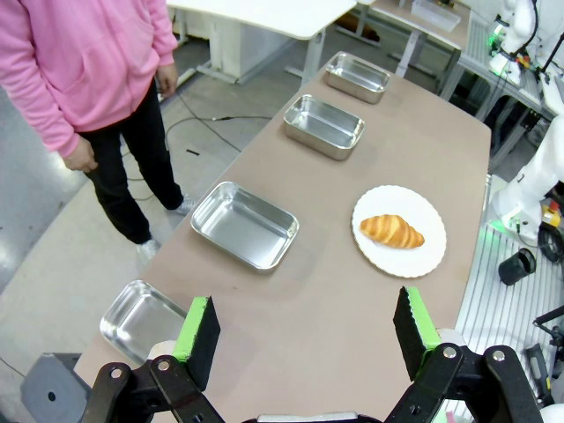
**Where along the depth axis is the bread at (391, 230), counting from the camera? Use millimetres.**
about 623 millimetres

**How far is the spot at pixel (229, 401) to the spot at pixel (417, 23)? Use millimetres.**
about 1816 millimetres

**Please identify which of the spot at pixel (322, 78) and the spot at pixel (252, 352) is nearest the camera.**
the spot at pixel (252, 352)

**Give the depth of the spot at pixel (344, 135) relative to the camera. Use millimetres.**
about 799 millimetres

